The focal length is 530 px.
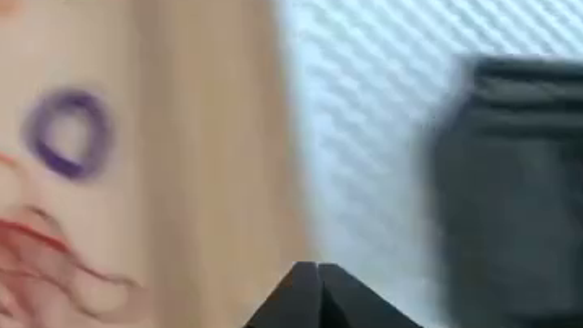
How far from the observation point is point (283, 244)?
349mm

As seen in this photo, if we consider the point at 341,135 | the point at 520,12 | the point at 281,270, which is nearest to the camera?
the point at 341,135

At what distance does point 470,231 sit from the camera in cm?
22.2

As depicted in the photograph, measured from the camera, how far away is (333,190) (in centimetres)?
21.8

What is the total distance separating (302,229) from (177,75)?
133 millimetres

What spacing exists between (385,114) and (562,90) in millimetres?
70

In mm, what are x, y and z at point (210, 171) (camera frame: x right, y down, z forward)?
(-54, 5, 345)

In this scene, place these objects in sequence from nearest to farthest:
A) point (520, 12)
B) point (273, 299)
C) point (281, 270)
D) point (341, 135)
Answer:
1. point (273, 299)
2. point (341, 135)
3. point (520, 12)
4. point (281, 270)

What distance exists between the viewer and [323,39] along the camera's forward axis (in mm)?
235

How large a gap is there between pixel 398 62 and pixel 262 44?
0.519 ft

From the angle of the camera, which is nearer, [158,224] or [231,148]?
[158,224]

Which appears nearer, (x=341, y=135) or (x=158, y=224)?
(x=341, y=135)

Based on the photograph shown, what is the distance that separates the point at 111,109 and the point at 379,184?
0.192 meters

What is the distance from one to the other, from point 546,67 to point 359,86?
0.242 feet

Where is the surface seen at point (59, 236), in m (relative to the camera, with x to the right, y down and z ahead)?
(-0.138, 0.043, 0.305)

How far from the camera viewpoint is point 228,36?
0.373 metres

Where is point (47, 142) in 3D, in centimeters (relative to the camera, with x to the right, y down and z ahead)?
(-14.8, -1.3, 31.6)

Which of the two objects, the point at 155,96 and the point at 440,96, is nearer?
the point at 440,96

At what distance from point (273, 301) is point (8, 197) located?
0.272 metres

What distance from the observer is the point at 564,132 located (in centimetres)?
24.5

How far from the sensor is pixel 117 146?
1.080ft

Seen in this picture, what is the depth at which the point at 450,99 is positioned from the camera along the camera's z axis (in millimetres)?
249

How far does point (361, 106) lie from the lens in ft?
0.762
